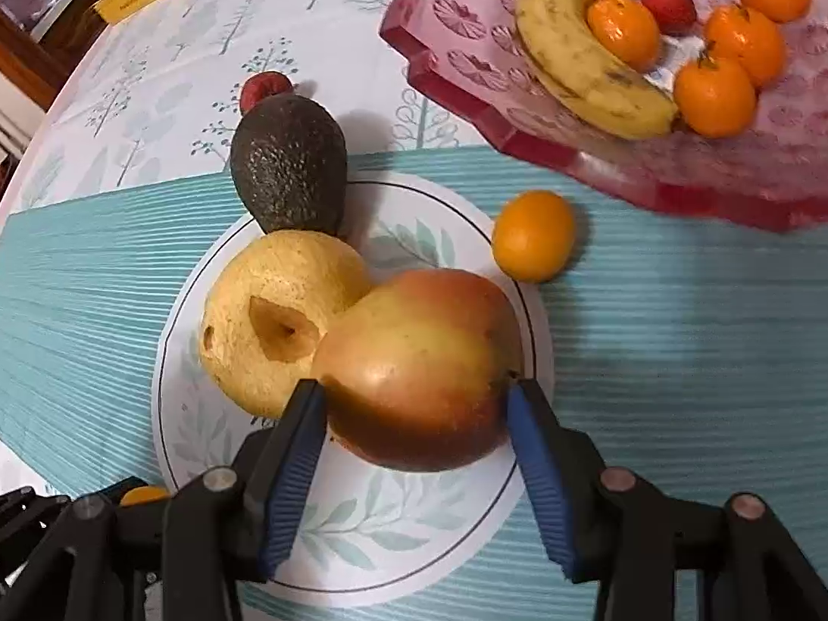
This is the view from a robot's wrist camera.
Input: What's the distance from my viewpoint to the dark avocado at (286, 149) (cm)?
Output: 19.0
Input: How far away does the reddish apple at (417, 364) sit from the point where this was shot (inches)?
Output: 4.6
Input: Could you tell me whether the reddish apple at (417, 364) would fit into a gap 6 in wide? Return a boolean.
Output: True
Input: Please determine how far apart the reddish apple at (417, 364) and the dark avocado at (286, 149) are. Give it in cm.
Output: 12.0
